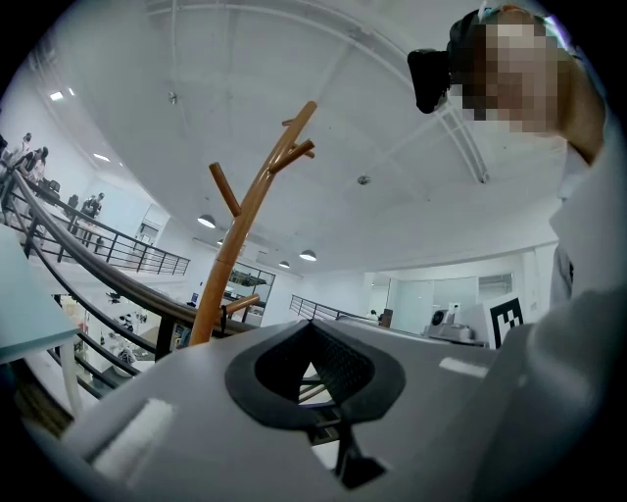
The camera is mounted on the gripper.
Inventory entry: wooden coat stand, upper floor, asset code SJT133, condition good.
Question: I'd like to know which is nearer the camera: the spot at pixel [442, 225] or the spot at pixel [242, 294].
Answer: spot at pixel [442, 225]

Question: What's the camera's distance to the pole located at [234, 244] (metres)?
Answer: 0.23

Question: dist the pole located at [234, 244] to the spot at pixel [216, 236] (metres)?
Answer: 6.99

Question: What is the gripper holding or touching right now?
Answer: The gripper does not appear to be holding anything.

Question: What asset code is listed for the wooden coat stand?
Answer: SJT133

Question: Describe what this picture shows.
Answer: A fisheye view from a gripper shows a wooden coat-rack-like stand with pegs beside a dark railing in a bright white indoor space, with a person whose face is blurred at the upper right.

Question: Find the depth of the spot at pixel [371, 210]. [metres]
Answer: 3.38

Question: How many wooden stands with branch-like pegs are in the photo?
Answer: There is one wooden stand with pegs.

